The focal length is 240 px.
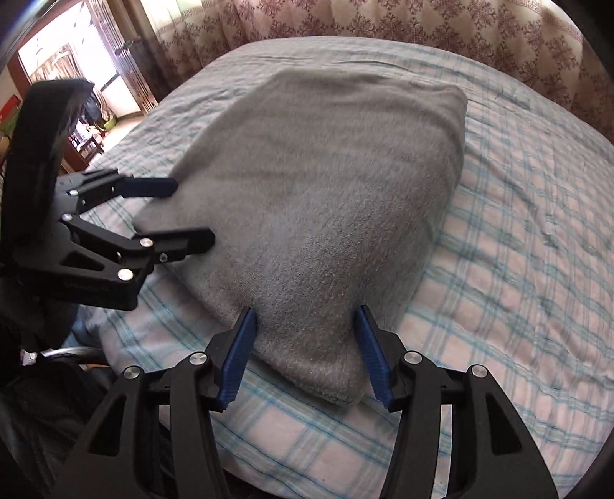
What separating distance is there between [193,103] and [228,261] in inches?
18.17

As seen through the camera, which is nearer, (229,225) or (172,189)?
(229,225)

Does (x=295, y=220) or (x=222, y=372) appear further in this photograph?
(x=295, y=220)

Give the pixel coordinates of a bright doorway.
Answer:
(77, 76)

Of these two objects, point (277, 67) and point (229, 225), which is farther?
point (277, 67)

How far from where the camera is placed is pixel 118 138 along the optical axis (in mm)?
2349

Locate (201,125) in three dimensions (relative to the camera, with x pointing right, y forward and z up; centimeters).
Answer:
(-17.2, 32.7, 21.4)

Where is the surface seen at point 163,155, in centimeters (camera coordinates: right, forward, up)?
(-22.8, 31.3, 16.0)

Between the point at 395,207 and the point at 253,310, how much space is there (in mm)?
97

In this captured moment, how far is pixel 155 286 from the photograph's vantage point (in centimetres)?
17.3

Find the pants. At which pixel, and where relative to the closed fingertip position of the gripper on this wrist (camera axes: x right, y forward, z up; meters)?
[325, 191], offset (0.012, 0.015, 0.075)

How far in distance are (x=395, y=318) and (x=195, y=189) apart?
0.607ft

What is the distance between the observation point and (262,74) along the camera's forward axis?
400mm

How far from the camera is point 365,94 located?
17.9cm

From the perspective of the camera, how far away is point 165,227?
0.173m

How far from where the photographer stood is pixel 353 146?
0.157 m

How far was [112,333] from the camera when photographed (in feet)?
0.510

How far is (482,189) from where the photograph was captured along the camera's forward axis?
0.515ft

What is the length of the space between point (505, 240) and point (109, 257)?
26.6 centimetres
